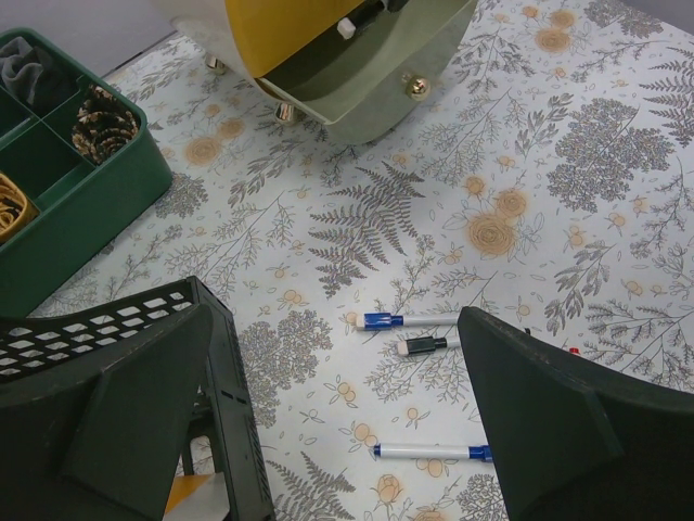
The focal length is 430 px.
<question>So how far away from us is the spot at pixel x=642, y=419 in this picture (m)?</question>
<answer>0.061</answer>
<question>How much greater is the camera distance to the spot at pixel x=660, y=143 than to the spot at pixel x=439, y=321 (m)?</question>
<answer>0.068</answer>
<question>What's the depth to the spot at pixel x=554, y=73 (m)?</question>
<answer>0.478</answer>
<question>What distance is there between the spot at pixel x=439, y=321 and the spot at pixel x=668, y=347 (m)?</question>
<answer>0.188</answer>
